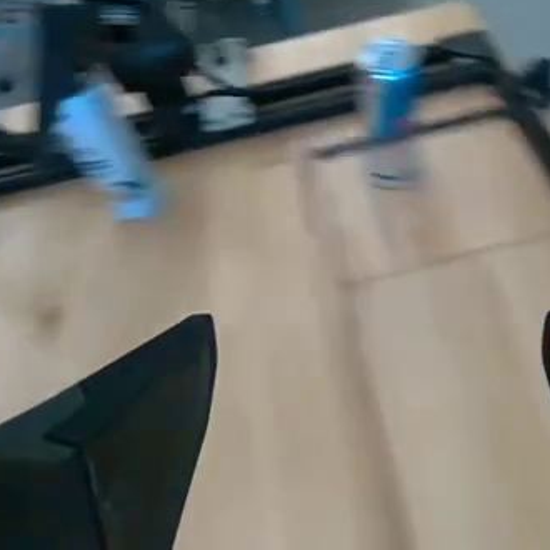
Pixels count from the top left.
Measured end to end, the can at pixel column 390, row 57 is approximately 139 mm.
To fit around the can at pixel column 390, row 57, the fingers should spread 47 mm.
